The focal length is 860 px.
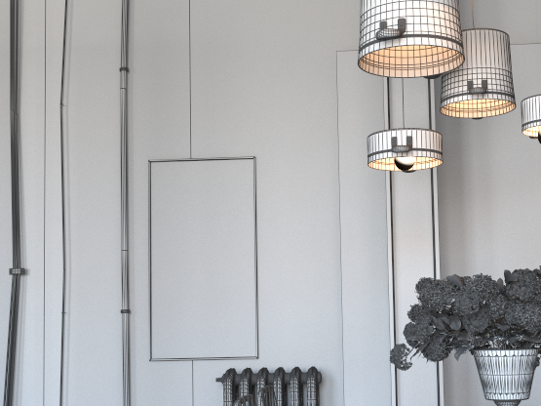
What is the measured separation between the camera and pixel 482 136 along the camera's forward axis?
5.46 m

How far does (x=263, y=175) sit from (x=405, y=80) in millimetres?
1215

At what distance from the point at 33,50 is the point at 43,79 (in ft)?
0.71

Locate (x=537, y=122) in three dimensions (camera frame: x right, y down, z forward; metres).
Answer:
(0.94, -0.29, 3.00)

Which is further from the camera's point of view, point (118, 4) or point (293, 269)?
point (118, 4)

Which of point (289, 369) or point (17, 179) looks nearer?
point (289, 369)

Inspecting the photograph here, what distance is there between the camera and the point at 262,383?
5277 mm

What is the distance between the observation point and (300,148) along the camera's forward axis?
5.79 metres

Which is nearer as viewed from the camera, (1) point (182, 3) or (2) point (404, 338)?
(2) point (404, 338)

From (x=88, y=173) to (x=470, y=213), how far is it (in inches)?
101

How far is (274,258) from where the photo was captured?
18.8 feet

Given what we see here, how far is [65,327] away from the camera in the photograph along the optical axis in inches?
230

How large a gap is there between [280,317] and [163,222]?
3.31ft

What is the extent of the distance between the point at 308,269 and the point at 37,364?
190 centimetres

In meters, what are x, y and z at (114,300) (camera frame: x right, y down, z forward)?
(-1.03, 0.65, 5.83)

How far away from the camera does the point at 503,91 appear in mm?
3502

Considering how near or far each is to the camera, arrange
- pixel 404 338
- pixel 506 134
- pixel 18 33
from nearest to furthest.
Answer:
pixel 404 338
pixel 506 134
pixel 18 33

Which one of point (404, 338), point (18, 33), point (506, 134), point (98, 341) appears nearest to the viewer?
point (404, 338)

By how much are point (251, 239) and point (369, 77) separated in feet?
4.30

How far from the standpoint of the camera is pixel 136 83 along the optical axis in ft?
19.7

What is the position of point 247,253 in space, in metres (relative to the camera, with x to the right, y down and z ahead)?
(-0.15, 0.33, 5.74)

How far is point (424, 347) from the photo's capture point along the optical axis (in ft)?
9.99

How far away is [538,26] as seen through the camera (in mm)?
5677
